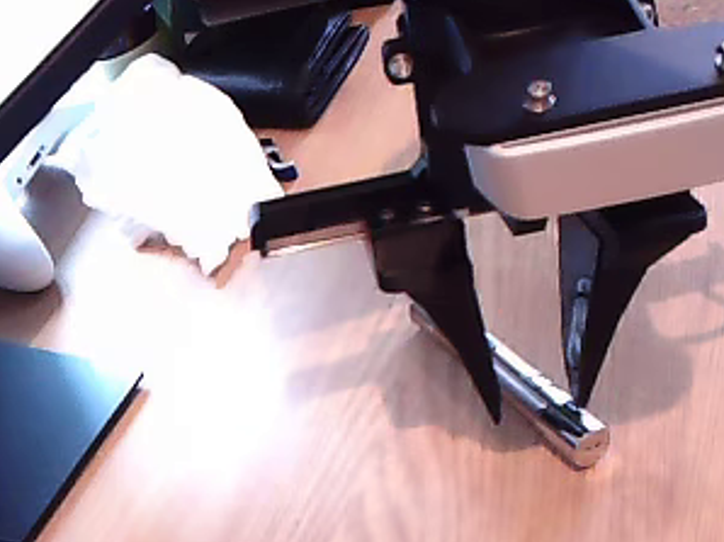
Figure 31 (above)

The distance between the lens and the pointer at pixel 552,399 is 405 millimeters.
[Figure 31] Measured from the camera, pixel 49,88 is 489 millimeters away.
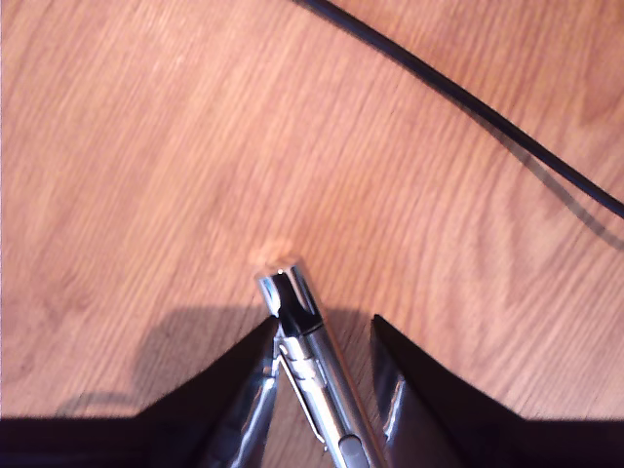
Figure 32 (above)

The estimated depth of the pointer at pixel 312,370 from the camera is 140 millimeters.
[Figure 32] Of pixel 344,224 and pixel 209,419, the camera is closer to pixel 209,419.
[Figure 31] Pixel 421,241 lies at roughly 339 millimeters from the camera.
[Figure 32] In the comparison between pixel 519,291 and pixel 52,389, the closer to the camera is pixel 52,389.
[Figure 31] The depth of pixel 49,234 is 626 millimeters.
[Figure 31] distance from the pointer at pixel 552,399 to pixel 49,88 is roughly 258 millimeters
